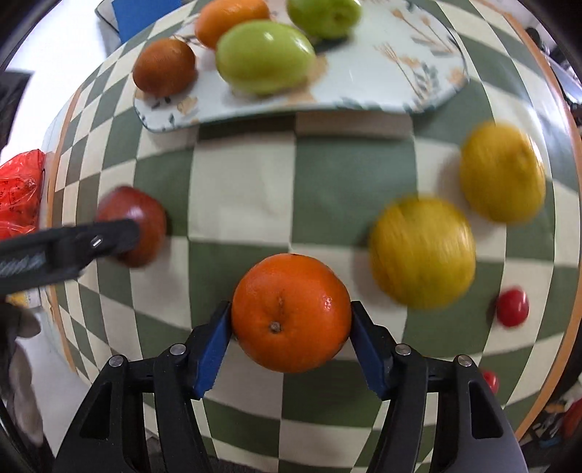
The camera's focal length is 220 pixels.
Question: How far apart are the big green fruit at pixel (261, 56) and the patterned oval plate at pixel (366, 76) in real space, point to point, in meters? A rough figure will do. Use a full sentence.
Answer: The estimated distance from the patterned oval plate at pixel (366, 76) to the big green fruit at pixel (261, 56) is 0.07 meters.

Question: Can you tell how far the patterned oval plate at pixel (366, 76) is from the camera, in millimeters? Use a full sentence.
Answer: Looking through the camera, the patterned oval plate at pixel (366, 76) is about 113 millimeters away.

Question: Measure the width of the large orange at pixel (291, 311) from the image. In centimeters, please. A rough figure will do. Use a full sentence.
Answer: Side to side, the width of the large orange at pixel (291, 311) is about 6 centimeters.

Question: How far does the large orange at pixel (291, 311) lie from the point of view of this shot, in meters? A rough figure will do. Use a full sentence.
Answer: In this image, the depth of the large orange at pixel (291, 311) is roughly 0.09 meters.

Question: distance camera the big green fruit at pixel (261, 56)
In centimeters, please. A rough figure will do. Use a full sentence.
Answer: The distance between the lens and the big green fruit at pixel (261, 56) is 9 centimeters.

